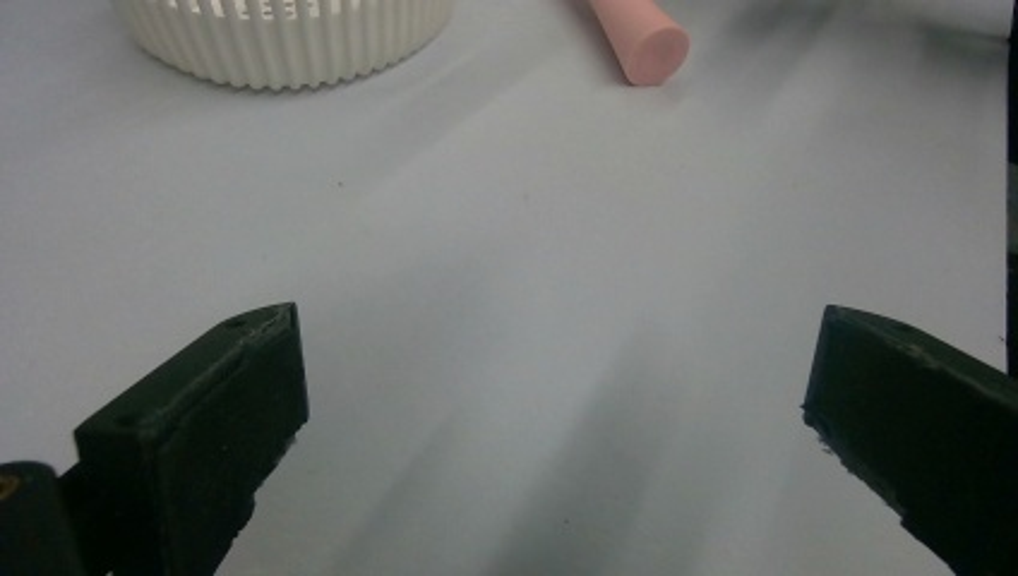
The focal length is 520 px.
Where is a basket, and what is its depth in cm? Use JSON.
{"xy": [282, 39], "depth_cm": 18.5}
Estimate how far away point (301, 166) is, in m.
0.186
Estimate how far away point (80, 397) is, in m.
0.130
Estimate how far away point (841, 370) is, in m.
0.080
